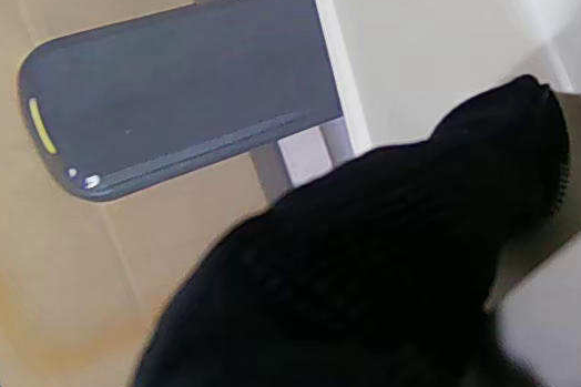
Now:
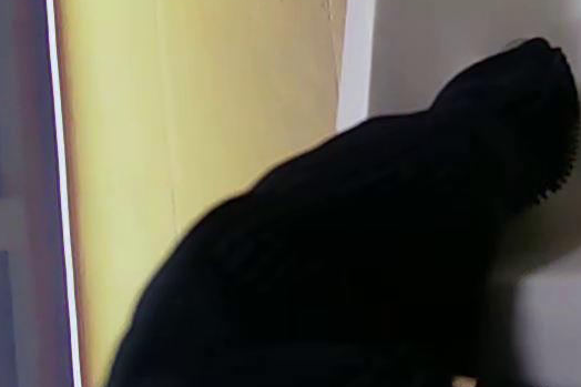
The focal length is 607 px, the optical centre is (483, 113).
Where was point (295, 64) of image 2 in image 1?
out of view
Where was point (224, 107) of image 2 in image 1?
out of view
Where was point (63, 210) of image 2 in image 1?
out of view
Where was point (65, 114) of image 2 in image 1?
out of view
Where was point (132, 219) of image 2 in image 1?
out of view
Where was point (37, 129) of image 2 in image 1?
out of view
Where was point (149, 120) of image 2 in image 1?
out of view
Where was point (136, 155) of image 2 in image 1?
out of view
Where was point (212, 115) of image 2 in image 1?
out of view
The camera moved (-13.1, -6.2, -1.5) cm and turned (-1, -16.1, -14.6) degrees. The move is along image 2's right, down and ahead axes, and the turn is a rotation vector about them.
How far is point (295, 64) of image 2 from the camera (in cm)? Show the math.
Match in image 1: out of view, so can't triangulate
Depth ≈ 35.1 cm
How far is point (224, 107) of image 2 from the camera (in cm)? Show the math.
Match in image 1: out of view, so can't triangulate
Depth ≈ 35.1 cm
